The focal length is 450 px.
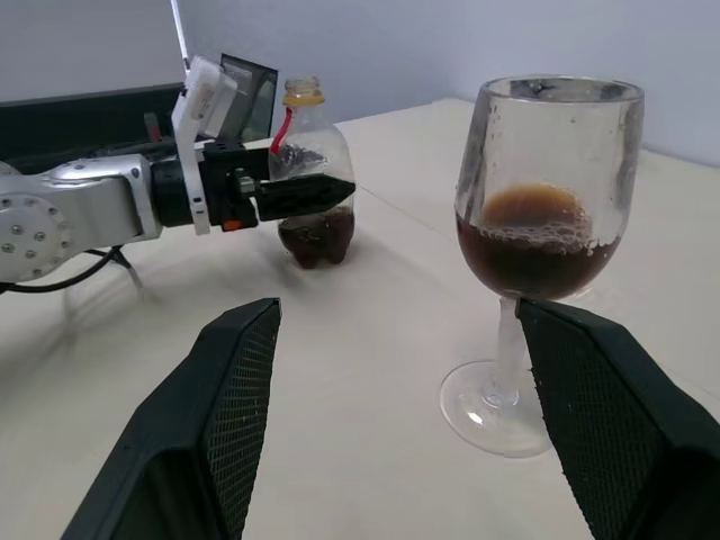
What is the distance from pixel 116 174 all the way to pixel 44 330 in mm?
137

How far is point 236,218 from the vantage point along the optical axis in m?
0.335

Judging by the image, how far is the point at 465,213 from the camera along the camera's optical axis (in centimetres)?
18.7

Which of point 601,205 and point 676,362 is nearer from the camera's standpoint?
point 601,205

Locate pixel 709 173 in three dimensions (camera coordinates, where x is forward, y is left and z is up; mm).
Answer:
(528, -435, 119)

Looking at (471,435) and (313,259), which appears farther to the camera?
(313,259)

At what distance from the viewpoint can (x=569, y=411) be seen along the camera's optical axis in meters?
0.080

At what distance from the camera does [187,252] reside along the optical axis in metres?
0.417

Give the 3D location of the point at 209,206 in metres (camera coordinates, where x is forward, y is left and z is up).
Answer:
(0.323, 0.103, 0.048)

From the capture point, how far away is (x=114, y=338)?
0.320m

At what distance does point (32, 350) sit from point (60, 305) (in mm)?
51

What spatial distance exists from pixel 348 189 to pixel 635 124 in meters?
0.217

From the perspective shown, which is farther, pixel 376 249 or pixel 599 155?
pixel 376 249

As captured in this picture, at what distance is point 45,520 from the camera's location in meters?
0.214

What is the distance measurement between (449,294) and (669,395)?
0.958 ft

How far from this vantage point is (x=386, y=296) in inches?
13.91

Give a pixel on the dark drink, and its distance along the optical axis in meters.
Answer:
(538, 250), 0.168 meters

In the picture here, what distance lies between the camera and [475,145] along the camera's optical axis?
0.174m
